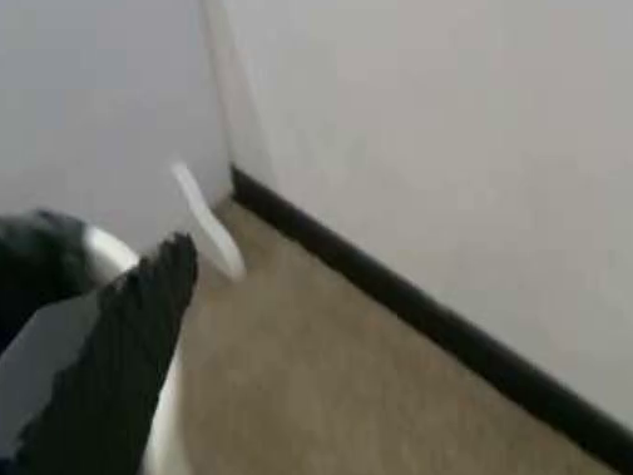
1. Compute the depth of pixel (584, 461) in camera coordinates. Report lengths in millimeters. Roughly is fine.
677
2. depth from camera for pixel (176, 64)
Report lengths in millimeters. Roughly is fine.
965
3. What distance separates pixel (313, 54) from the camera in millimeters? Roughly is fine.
812
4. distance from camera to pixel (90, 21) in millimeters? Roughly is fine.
867
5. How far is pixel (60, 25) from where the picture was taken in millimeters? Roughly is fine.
844
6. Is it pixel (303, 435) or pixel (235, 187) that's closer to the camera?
pixel (303, 435)
